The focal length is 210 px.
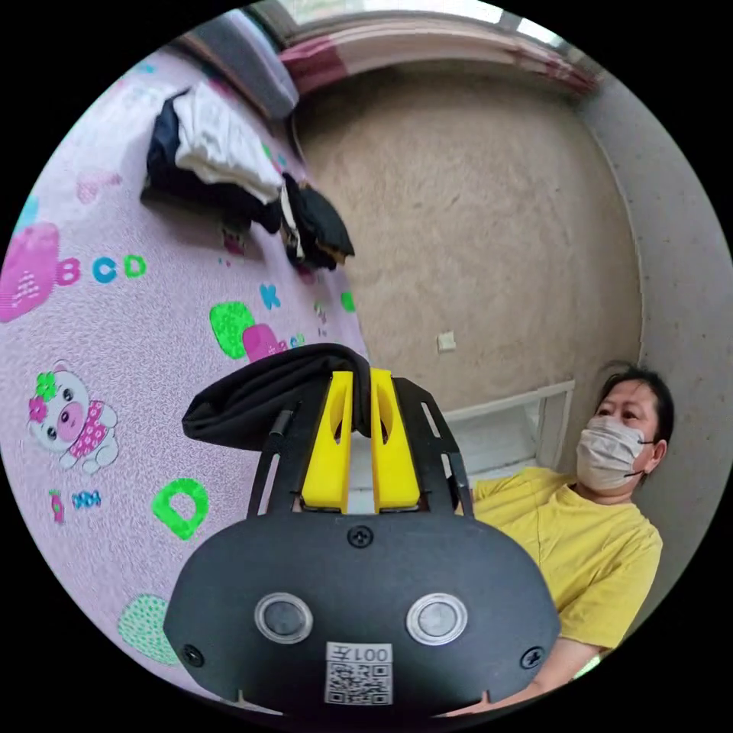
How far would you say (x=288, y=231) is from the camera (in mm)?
597
